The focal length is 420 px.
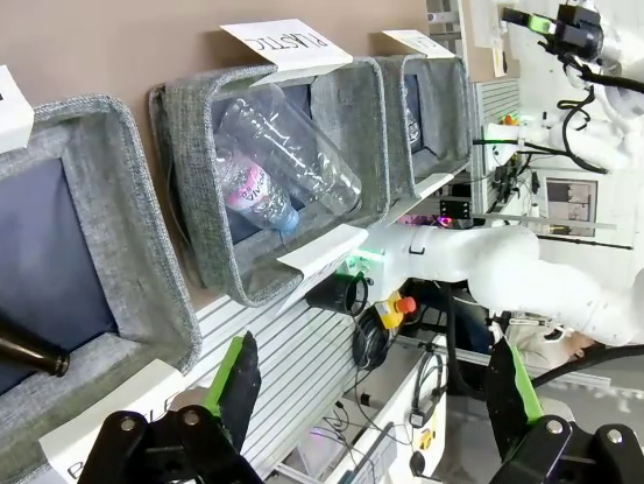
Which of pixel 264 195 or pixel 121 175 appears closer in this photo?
pixel 121 175

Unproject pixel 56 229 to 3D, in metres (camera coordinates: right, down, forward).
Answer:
(-0.228, -0.012, 0.315)

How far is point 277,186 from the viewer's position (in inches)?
18.39

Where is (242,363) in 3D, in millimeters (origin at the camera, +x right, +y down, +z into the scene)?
(-26, 39, 131)

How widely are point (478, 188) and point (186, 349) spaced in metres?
1.46

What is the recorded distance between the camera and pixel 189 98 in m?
0.32

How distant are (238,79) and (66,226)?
194mm

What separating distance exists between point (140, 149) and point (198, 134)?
56 millimetres

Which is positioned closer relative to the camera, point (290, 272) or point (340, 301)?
point (290, 272)

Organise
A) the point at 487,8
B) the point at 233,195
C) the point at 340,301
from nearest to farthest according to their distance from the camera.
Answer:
the point at 233,195 → the point at 340,301 → the point at 487,8

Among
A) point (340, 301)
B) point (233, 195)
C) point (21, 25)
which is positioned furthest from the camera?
point (340, 301)

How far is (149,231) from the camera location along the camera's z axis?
30.3cm

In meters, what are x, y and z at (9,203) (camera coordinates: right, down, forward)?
(-0.254, -0.032, 0.277)

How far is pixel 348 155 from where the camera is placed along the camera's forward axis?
0.56 metres

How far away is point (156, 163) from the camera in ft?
1.26

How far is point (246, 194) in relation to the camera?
423 millimetres

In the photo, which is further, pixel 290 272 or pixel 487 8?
pixel 487 8

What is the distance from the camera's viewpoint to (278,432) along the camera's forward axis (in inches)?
28.06

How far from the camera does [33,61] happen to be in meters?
0.29

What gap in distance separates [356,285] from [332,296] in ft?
0.17

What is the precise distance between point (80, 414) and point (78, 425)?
0.01 meters

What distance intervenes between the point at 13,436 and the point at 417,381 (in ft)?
3.15

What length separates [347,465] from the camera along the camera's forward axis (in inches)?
34.32
